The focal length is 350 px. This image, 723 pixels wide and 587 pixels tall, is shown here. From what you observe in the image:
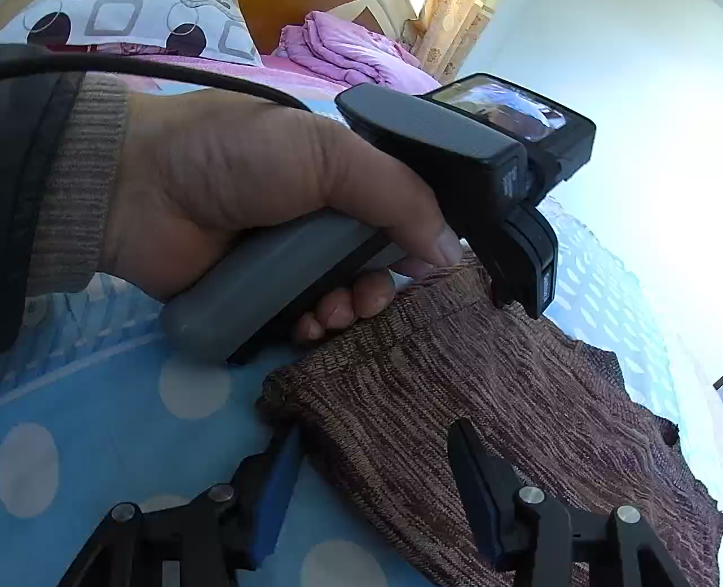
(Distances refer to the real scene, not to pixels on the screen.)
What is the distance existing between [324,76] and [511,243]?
0.895 meters

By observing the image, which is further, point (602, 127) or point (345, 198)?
point (602, 127)

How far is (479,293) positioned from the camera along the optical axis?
22.3 cm

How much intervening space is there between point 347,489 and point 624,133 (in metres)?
2.301

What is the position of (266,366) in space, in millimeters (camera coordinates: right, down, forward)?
(-39, 29, 137)

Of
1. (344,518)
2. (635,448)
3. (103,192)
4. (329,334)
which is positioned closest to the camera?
(103,192)

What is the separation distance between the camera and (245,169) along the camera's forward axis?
8.8cm

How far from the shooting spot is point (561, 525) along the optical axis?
0.176 feet

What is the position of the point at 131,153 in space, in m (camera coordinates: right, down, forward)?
(-0.063, -0.041, 0.074)

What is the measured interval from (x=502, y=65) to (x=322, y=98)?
1996 millimetres

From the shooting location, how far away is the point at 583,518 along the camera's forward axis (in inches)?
2.29

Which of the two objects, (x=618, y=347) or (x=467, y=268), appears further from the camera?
(x=618, y=347)

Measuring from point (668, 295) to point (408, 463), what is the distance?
89.16 inches

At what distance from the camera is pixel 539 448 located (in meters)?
0.149

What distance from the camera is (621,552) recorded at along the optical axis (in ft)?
0.134

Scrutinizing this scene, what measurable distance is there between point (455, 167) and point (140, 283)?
0.107 m

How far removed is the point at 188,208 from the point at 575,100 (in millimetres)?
2333

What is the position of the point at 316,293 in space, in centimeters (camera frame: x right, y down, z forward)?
(-1.6, 0.0, 12.6)

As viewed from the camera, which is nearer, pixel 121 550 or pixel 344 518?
pixel 121 550

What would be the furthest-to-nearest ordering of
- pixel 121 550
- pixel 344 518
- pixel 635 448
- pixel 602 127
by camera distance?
1. pixel 602 127
2. pixel 635 448
3. pixel 344 518
4. pixel 121 550

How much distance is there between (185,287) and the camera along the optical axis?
108 millimetres

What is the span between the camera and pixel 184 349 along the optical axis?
0.107 metres

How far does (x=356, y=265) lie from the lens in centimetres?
12.6
